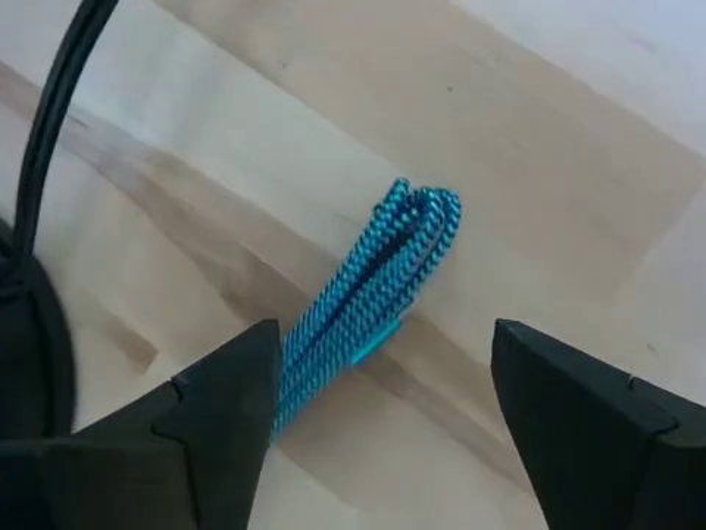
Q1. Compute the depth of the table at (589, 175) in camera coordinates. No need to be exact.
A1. 5 inches

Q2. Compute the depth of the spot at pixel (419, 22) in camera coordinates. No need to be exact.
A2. 5 inches

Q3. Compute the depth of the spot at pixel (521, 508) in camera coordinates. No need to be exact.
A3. 5 inches

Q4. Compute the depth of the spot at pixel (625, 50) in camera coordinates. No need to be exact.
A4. 5 inches

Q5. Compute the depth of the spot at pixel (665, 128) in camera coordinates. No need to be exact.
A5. 5 inches

